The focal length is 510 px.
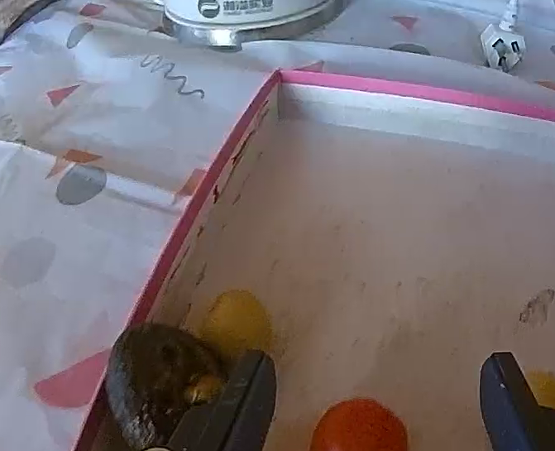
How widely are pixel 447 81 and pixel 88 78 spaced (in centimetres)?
25.0

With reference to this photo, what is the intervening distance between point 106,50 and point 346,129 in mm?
209

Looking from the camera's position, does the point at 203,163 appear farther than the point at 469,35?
No

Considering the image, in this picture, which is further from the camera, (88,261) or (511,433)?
(88,261)

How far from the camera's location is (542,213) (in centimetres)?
22.2

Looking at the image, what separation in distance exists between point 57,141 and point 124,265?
120 millimetres

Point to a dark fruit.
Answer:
(161, 388)

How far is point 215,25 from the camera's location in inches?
14.15

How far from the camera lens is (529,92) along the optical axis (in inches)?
10.80

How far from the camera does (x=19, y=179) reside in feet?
0.883

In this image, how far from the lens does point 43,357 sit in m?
0.189

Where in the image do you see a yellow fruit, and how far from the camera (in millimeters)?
(237, 323), 173 millimeters

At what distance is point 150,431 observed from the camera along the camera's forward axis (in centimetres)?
13.0

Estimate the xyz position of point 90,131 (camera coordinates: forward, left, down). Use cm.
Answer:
(29.5, 11.7, -5.6)

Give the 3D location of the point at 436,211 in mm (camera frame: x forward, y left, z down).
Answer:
(227, -73, -7)

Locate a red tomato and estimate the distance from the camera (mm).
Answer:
[357, 446], 135 mm

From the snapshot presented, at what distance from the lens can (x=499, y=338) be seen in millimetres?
178

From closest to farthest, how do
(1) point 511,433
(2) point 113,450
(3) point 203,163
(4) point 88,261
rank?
1. (1) point 511,433
2. (2) point 113,450
3. (4) point 88,261
4. (3) point 203,163

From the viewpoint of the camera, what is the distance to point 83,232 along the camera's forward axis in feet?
0.775

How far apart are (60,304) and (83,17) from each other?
0.321 metres
